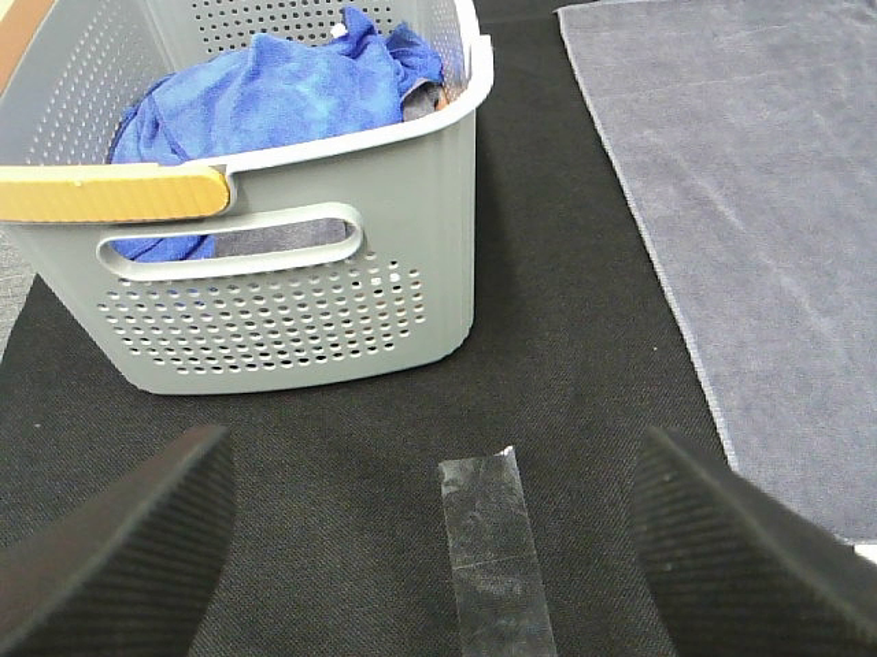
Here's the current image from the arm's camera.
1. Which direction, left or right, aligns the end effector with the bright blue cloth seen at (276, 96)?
Left
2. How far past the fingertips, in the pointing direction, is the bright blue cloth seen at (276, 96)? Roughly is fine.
40 centimetres
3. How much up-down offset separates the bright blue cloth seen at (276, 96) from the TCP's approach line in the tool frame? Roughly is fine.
Up: 4 centimetres
